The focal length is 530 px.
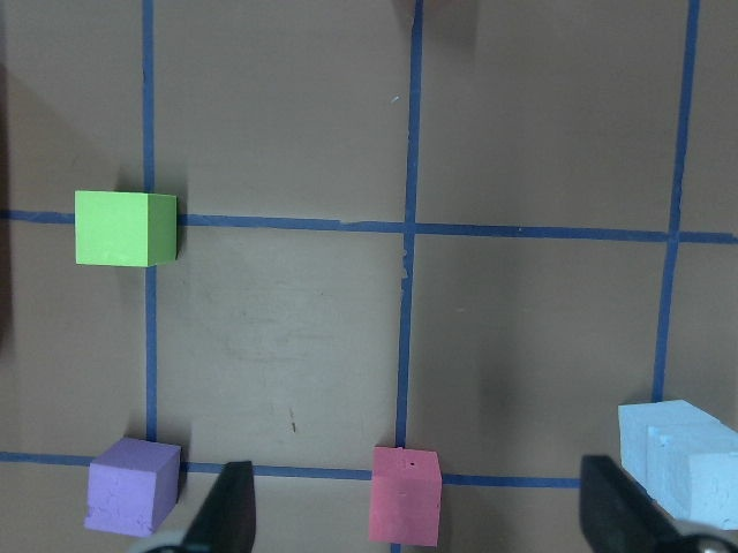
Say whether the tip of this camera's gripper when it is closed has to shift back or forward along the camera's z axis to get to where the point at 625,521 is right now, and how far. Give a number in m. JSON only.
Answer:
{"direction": "back", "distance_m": 0.041}

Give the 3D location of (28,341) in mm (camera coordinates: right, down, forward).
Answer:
(-329, 60, 511)

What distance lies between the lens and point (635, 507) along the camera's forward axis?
11.7 cm

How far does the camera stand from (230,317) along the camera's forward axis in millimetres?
504

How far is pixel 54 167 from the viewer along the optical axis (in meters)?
0.49

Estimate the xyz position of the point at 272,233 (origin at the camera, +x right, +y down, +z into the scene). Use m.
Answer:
(-0.092, -0.042, 0.495)

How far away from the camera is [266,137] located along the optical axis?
0.49 m

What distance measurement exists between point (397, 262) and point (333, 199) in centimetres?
8.2

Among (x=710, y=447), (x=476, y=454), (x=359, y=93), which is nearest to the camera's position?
(x=710, y=447)

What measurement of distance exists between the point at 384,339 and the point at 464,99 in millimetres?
230

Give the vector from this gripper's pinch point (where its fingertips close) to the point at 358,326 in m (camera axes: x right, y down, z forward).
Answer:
(-0.026, -0.012, 0.342)

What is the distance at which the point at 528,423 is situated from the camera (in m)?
0.51

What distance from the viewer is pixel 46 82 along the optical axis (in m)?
0.48

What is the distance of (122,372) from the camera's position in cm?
51.2

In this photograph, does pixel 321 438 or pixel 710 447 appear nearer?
pixel 710 447

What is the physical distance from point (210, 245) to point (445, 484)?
32.0 centimetres

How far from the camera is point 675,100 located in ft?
1.56

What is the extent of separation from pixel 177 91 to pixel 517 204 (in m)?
0.33

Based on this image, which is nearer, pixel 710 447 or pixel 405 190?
pixel 710 447

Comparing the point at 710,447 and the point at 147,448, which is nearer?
the point at 710,447

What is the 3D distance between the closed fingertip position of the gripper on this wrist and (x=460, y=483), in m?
0.39

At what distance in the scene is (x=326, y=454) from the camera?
51.6cm

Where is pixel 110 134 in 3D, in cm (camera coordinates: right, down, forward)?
(-24.0, -13.2, 48.9)

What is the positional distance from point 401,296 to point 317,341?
90 mm

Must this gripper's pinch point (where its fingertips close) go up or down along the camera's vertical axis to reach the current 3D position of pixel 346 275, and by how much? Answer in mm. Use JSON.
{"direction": "up", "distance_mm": 60}

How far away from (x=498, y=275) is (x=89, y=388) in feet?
1.33

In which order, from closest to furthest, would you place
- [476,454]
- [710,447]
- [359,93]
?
[710,447]
[359,93]
[476,454]
